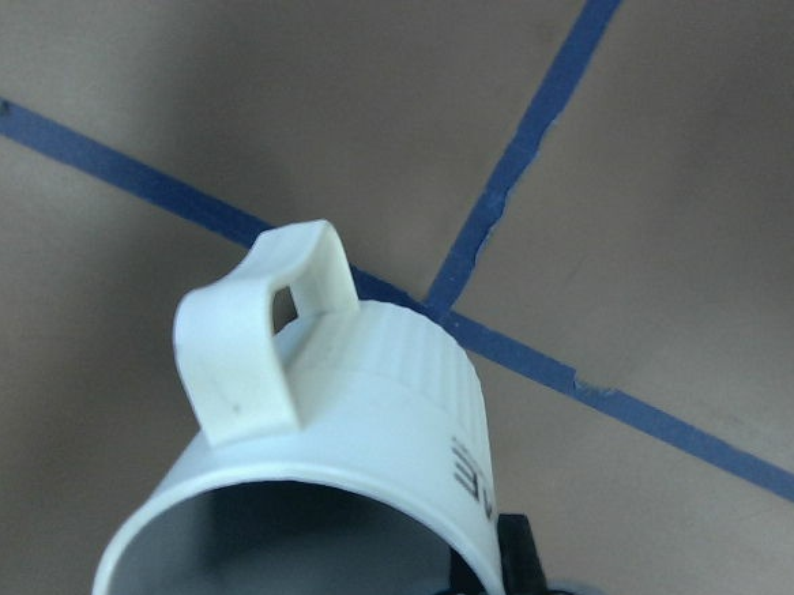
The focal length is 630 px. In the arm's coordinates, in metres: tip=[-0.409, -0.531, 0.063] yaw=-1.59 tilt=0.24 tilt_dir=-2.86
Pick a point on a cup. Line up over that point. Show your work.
Cup: at (313, 464)
Where the gripper would land: (460, 436)
Error right in the picture ≈ -0.036 m
Error up in the picture ≈ 0.049 m (measured parallel to the ground, though from here the point appears below the landing spot)
Picture right, in the arm's axes = (cos(yaw), sin(yaw)) = (cos(-1.59), sin(-1.59)) = (-0.019, -1.000)
Picture up, in the arm's axes = (-sin(yaw), cos(yaw)) = (1.000, -0.019)
Move = error right · picture right + error up · picture up = -0.036 · (-0.019, -1.000) + 0.049 · (1.000, -0.019) = (0.050, 0.035) m
Goal = tip + move = (-0.409, -0.531) + (0.050, 0.035) = (-0.359, -0.496) m
Distance to move = √(0.050² + 0.035²) = 0.061 m
Lined up before the move (within 0.02 m)? 0.061 ≥ 0.02, so no
